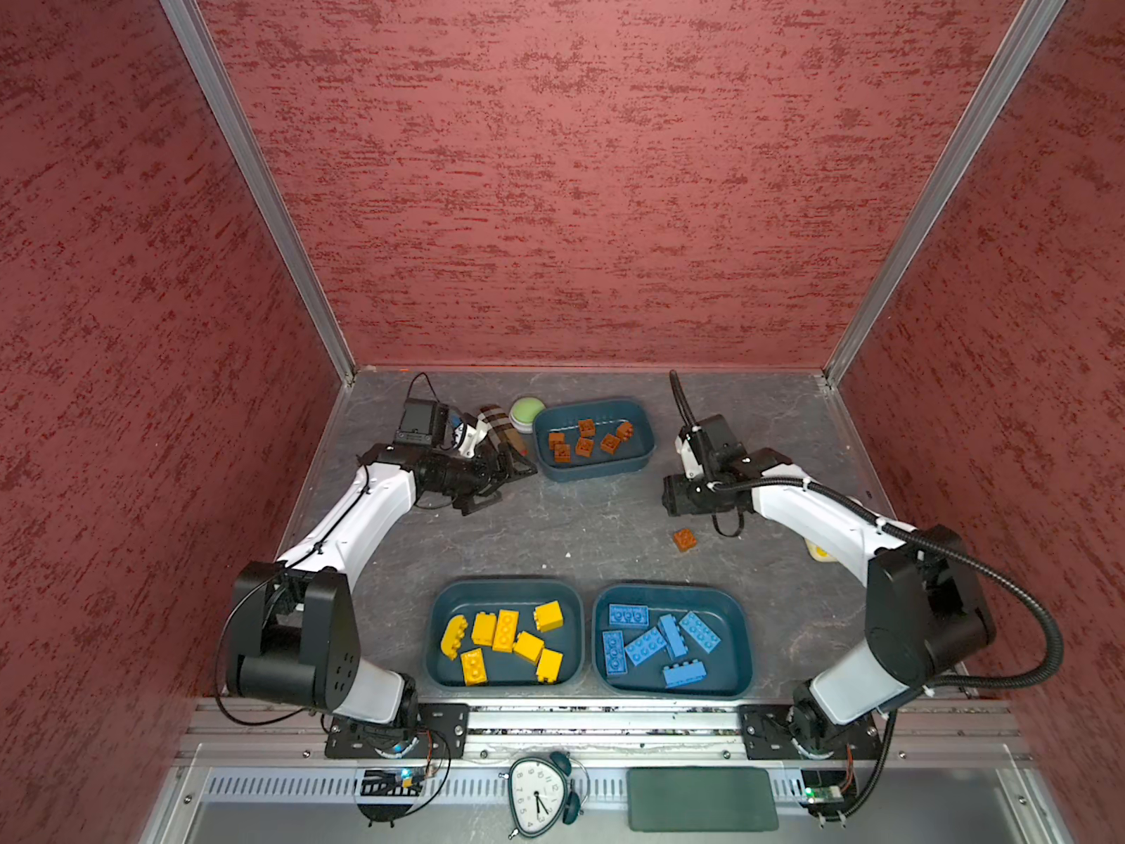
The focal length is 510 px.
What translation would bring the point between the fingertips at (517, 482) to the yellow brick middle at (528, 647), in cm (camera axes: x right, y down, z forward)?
2.3, 25.6, -4.7
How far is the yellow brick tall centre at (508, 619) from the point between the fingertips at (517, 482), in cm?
22.9
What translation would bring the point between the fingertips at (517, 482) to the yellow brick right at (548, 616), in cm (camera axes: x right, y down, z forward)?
5.4, 22.0, -1.3
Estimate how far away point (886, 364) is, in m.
1.098
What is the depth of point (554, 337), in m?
1.204
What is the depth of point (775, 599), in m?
0.892
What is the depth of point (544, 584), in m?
0.907
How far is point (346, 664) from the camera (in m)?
0.467
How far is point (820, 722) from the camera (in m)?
0.660
